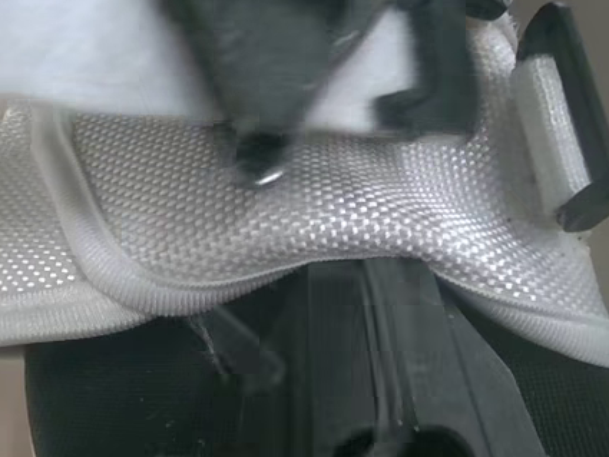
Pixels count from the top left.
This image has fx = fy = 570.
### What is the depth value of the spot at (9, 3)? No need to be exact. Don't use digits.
Six centimetres

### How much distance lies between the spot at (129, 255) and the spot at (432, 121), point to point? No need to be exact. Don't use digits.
Five centimetres

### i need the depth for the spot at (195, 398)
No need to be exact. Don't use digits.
Eight centimetres

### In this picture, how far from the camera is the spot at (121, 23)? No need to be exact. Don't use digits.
Six centimetres

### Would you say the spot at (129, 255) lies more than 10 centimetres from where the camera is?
No

